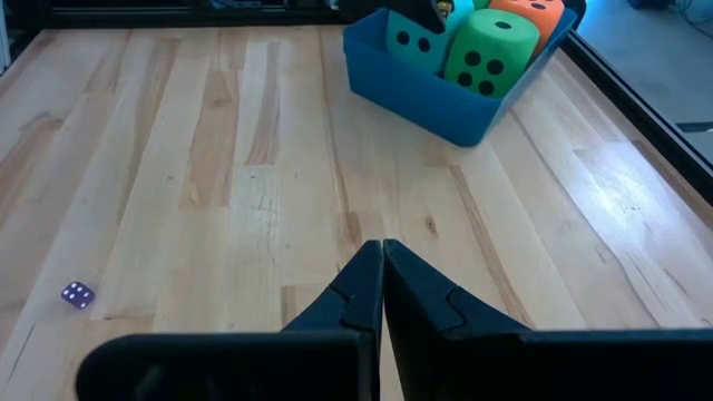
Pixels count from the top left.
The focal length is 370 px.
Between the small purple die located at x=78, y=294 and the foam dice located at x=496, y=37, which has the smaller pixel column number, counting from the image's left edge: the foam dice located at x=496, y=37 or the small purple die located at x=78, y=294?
the small purple die
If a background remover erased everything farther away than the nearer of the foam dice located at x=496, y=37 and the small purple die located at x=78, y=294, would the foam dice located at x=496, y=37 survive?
no
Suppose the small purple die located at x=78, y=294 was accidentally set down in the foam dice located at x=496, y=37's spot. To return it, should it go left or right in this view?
left
